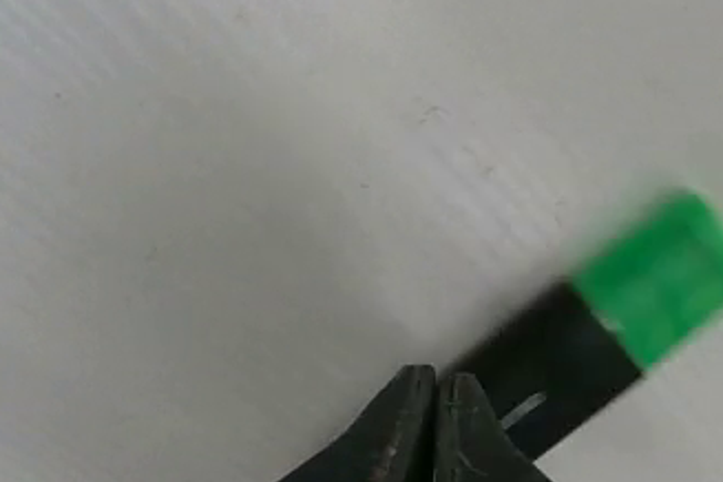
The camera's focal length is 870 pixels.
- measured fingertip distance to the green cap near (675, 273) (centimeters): 6.1
